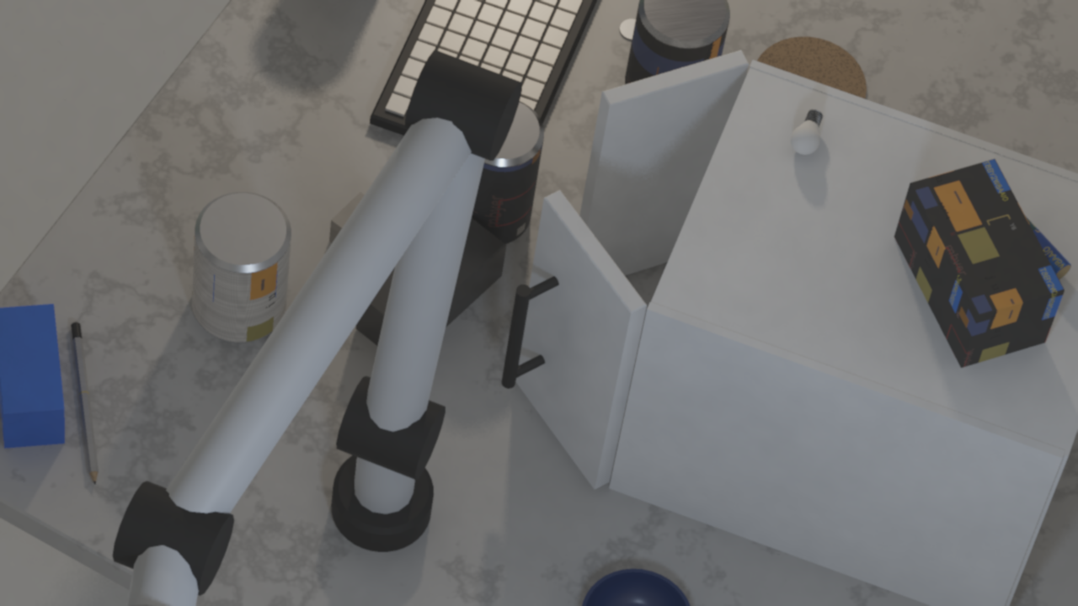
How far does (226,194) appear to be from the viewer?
3200 millimetres

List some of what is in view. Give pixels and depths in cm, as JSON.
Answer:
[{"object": "block", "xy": [30, 377], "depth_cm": 316.2}, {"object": "bulb", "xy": [808, 134], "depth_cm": 306.6}]

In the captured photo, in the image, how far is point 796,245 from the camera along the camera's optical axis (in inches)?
119.63

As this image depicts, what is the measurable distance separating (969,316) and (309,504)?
0.554 m

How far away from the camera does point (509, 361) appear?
314.9 cm

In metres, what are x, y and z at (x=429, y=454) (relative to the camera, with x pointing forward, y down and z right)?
(3.093, 0.112, -0.082)

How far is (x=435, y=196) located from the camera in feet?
9.319

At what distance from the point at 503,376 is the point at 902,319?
0.334 metres

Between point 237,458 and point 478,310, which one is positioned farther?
point 478,310

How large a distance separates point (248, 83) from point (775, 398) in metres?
0.596

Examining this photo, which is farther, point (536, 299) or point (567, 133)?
point (567, 133)

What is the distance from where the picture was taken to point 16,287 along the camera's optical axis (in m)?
3.265

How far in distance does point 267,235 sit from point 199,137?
20.4 centimetres

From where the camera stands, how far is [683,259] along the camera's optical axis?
302.3 centimetres

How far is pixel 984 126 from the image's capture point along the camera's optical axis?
3.433 m

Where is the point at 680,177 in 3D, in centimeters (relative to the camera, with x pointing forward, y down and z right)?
(322.4, -9.7, 11.0)

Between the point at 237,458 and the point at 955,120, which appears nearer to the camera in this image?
the point at 237,458

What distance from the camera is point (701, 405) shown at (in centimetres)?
307.5
